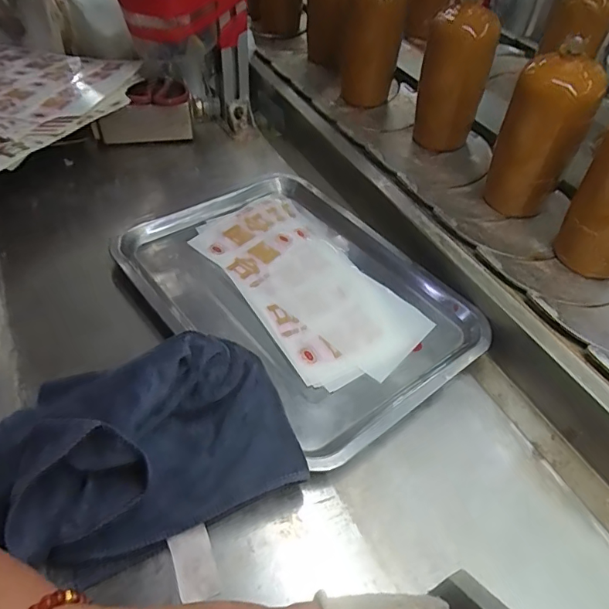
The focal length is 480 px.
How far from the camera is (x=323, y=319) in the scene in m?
0.488

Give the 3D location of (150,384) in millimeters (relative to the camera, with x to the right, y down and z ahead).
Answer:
(-110, 57, 344)

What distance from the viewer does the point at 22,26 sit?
2.430 ft

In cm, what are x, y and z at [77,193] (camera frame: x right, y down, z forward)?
(-29.1, -14.2, 61.8)

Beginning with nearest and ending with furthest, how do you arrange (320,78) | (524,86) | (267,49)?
(524,86) → (320,78) → (267,49)

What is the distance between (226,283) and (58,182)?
0.975 feet

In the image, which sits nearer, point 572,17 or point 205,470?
point 205,470

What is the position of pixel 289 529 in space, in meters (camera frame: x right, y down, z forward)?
(-0.011, 0.164, 0.351)

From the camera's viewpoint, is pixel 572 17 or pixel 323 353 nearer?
pixel 323 353

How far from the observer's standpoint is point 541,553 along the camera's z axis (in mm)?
356

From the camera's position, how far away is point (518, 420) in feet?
1.530

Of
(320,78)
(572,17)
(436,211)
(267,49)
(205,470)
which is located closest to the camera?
(205,470)

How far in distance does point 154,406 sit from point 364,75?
629 millimetres

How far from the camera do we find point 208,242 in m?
0.550

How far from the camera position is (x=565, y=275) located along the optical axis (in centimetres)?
52.6

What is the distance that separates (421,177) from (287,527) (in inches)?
18.34

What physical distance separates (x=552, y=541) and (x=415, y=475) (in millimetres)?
108

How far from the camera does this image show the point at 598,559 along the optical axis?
1.167 ft

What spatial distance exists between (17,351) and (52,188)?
0.268 meters

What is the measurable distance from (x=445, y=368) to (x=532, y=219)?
0.875 ft

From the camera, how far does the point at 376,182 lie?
1.999 ft

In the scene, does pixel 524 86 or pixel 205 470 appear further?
pixel 524 86

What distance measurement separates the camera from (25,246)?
1.786 ft
